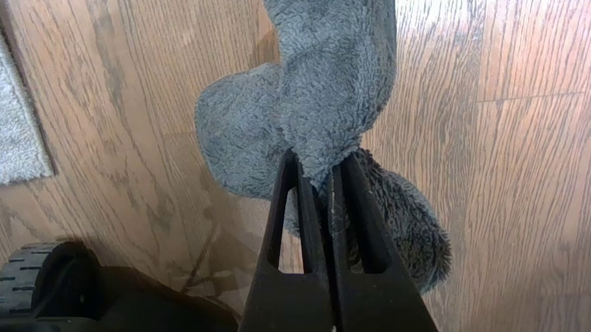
hey which is further back, the spot at pixel 50,145 or the spot at pixel 518,257
=> The spot at pixel 518,257.
hey which is further back, the spot at pixel 206,16 or the spot at pixel 561,310
=> The spot at pixel 561,310.
hey which is further back, the spot at pixel 205,18 or the spot at pixel 177,191
=> The spot at pixel 177,191.
How far back from the lens is the spot at pixel 23,179?
=> 47.2 centimetres.
